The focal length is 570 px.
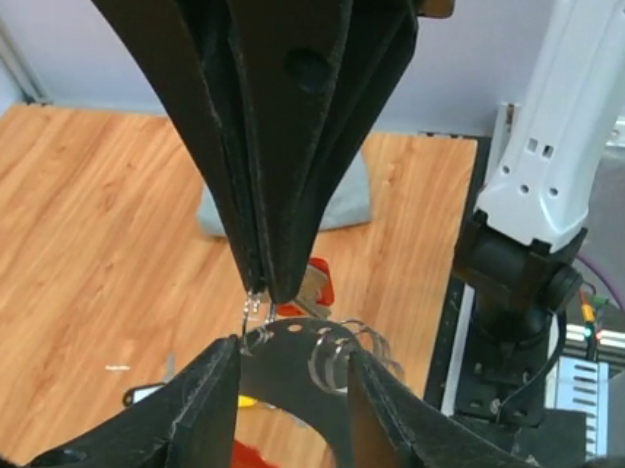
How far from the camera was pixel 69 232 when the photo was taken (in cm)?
68.8

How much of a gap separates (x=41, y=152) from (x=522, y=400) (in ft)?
2.284

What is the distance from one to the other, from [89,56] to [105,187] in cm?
24.0

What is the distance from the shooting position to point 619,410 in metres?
0.462

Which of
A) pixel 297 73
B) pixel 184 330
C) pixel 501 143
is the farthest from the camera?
pixel 501 143

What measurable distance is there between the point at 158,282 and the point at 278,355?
481 millimetres

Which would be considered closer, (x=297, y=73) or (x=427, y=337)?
(x=297, y=73)

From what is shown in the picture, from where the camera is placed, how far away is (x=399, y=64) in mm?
152

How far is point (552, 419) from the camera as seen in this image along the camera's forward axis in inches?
18.17

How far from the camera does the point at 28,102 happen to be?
3.045ft

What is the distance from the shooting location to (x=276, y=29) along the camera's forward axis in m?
0.093

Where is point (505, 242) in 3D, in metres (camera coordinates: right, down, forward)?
(0.137, 0.007, 0.410)

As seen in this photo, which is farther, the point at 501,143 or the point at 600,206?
the point at 501,143

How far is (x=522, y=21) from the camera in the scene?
2.114ft

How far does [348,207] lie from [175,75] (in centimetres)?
52.0

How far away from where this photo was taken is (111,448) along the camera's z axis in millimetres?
75

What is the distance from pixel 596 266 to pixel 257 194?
515 millimetres

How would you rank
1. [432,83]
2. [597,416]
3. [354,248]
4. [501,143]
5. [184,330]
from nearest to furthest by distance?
[597,416] < [184,330] < [354,248] < [501,143] < [432,83]

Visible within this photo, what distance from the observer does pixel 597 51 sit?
32.2 cm

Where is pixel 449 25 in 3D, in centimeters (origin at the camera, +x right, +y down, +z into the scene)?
(15.3, -23.4, 66.9)

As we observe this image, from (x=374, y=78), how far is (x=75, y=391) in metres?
0.502

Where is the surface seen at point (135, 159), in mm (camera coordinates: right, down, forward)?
(-236, -98, 761)
